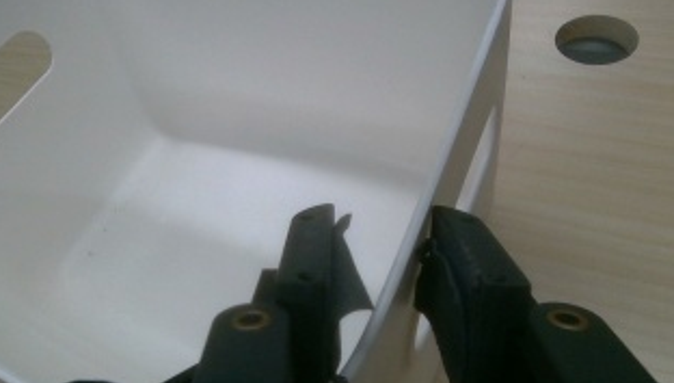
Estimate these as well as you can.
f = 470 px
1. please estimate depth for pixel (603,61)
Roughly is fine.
approximately 31 cm
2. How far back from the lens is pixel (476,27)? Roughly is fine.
approximately 20 cm
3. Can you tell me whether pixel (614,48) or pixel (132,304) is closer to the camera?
pixel (132,304)
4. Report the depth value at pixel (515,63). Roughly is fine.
approximately 31 cm
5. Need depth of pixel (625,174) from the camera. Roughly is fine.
approximately 25 cm
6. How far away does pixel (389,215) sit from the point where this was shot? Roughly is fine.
approximately 26 cm
